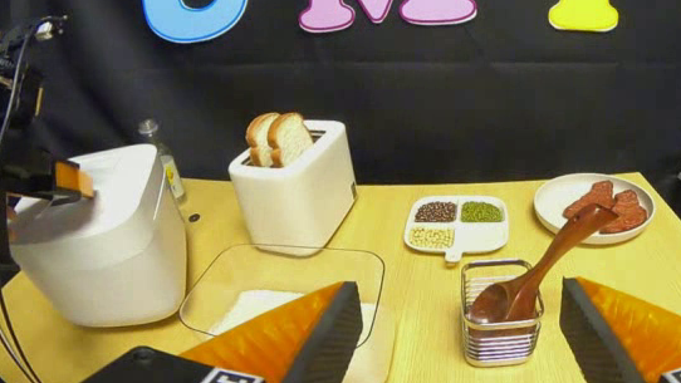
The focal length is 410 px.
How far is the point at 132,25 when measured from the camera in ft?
2.693

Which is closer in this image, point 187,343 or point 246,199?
point 187,343

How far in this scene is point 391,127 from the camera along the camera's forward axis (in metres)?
0.820

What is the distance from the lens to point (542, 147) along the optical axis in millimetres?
771

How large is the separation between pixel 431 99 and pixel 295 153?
1.072 ft

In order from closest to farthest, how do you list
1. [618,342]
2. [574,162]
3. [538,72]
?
[618,342] < [538,72] < [574,162]

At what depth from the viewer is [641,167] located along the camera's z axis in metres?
0.746

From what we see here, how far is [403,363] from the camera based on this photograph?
15.89 inches

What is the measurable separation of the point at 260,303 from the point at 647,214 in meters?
0.559

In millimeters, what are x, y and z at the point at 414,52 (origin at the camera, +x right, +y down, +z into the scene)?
(136, -305, 729)

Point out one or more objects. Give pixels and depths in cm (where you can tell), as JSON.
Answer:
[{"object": "white rice cooker", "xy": [103, 250]}, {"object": "wooden spoon", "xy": [549, 256], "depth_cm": 31.7}, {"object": "wire chopstick holder", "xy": [500, 332]}, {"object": "white toaster", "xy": [299, 187], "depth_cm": 57.2}, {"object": "clear shallow rice container", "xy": [254, 288]}]

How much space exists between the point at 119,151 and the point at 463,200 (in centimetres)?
60.3

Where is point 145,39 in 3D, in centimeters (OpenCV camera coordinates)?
(-50.1, -36.6, 83.4)

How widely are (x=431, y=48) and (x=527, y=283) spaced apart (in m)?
0.564

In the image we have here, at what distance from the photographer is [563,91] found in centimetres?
69.9

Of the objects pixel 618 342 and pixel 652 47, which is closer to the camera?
pixel 618 342

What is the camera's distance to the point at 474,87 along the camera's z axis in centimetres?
73.7

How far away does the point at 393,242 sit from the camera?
612 mm
